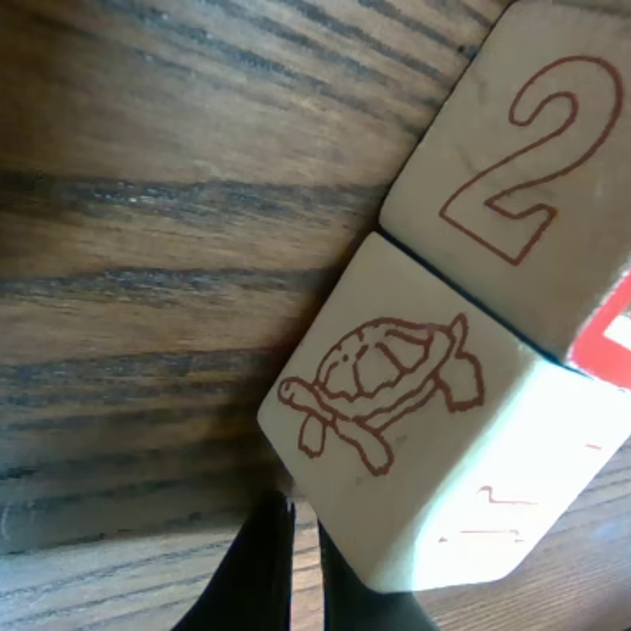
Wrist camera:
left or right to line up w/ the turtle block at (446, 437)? right
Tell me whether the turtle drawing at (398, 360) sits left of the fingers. no
